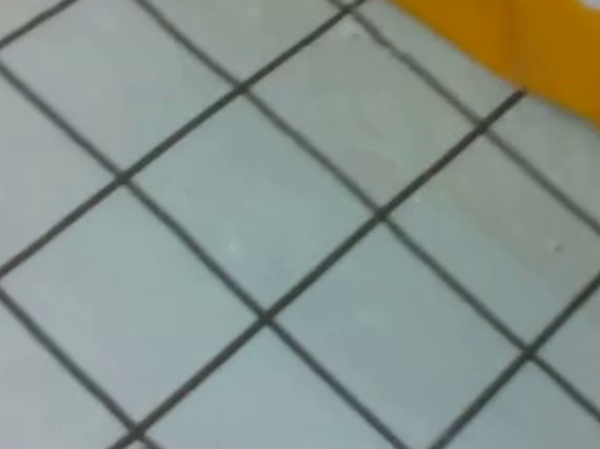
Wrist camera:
Tell me how far it is between point x=194, y=164 and point x=143, y=296.
[A] 1.9cm [B] 3.7cm [C] 7.1cm [D] 13.6cm
B
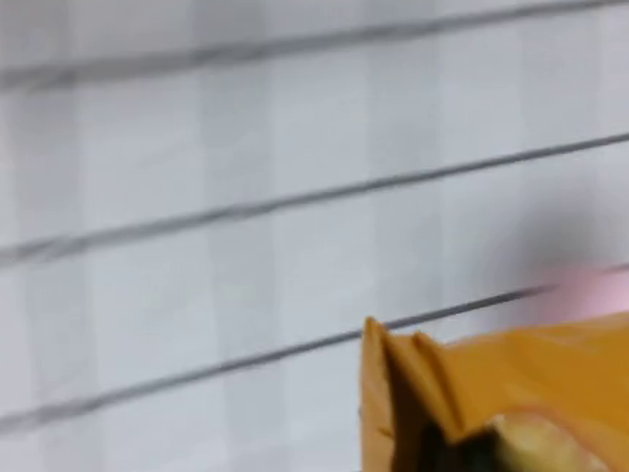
Tell me how far it is between point x=384, y=112 and point x=370, y=56. [centimeters]
1.8cm
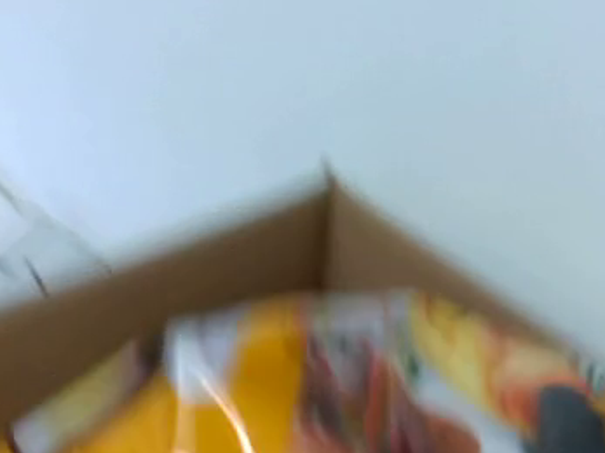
Tell me how far it is between point x=168, y=244 and point x=131, y=209.
[A] 33.9cm [B] 17.3cm [C] 66.1cm
B
